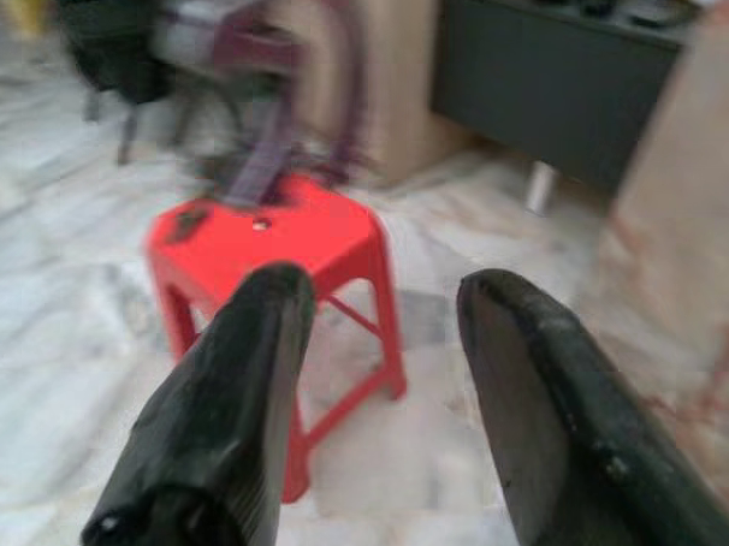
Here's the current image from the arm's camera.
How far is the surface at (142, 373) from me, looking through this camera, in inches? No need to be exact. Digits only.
35

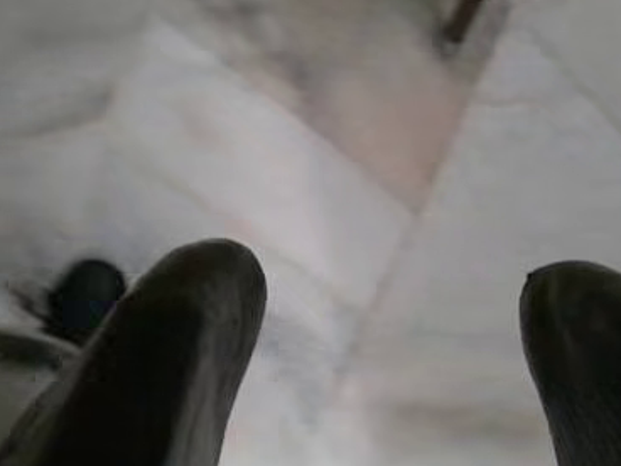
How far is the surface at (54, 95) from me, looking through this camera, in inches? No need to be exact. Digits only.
23

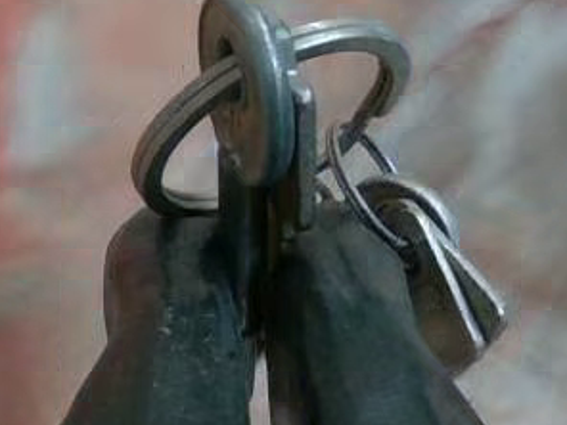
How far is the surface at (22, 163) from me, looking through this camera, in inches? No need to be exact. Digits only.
7

